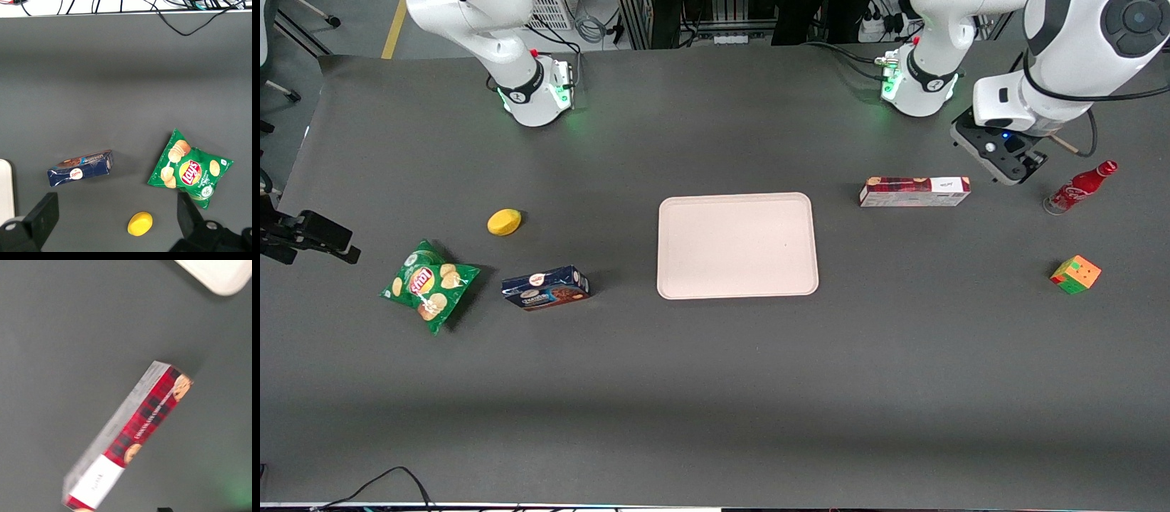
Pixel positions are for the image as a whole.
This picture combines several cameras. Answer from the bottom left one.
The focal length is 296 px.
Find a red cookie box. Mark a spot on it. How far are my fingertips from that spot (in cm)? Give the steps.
Where the fingertips would meet: at (68, 509), depth ≈ 16.3 cm
Red cookie box: at (128, 436), depth ≈ 37.6 cm
Ahead = object depth − fingertip depth = 37.6 − 16.3 = 21.3 cm
Right of the fingertips ≈ 6.2 cm
Down from the fingertips ≈ -2.4 cm
Distance = √(ahead² + right² + down²) = √(21.3² + 6.2² + (-2.4)²) = 22.3 cm
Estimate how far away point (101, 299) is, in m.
0.417
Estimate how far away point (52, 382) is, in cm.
44.1
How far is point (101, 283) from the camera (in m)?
0.412
